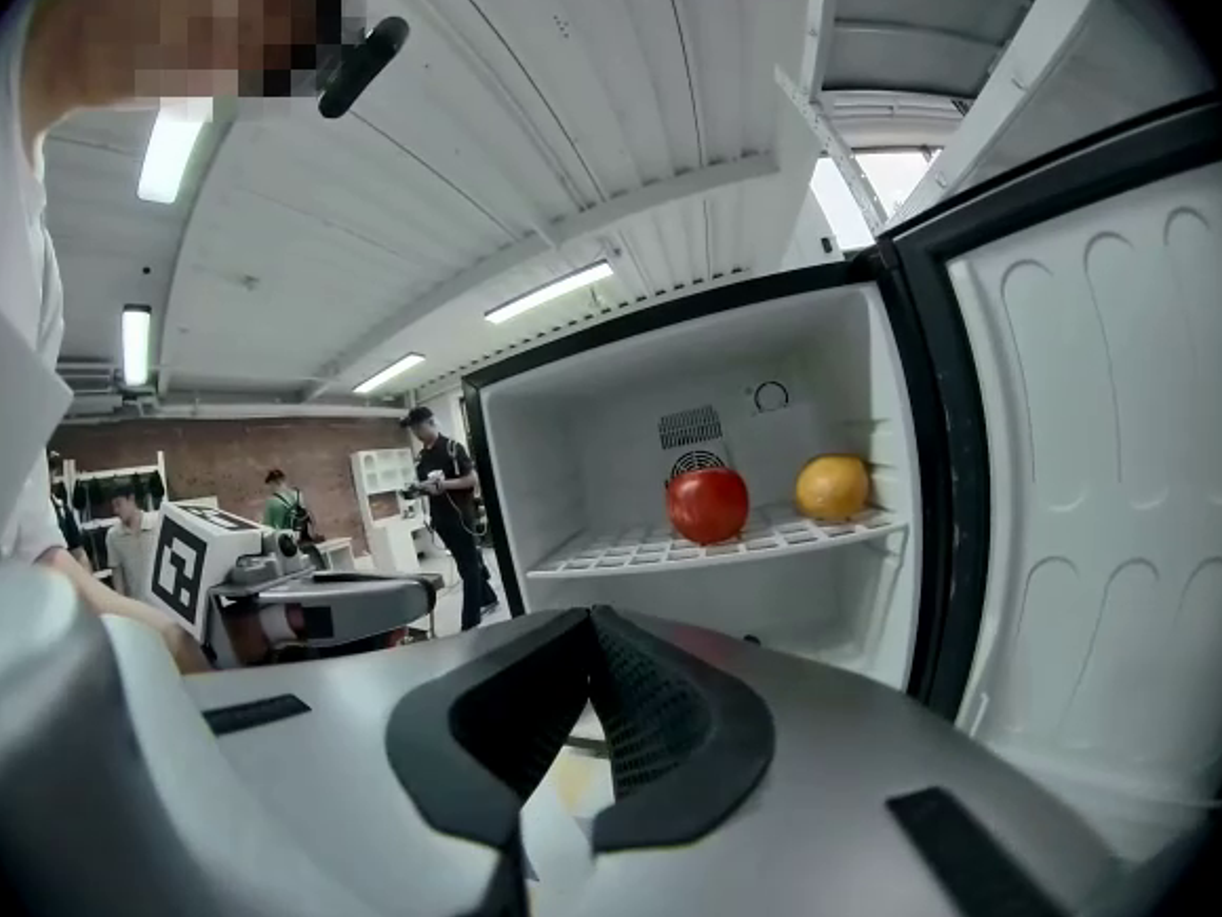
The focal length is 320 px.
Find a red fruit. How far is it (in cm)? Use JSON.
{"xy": [708, 504], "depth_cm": 26.9}
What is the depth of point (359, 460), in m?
3.75
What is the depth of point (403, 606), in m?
0.15
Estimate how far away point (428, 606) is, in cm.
16.9
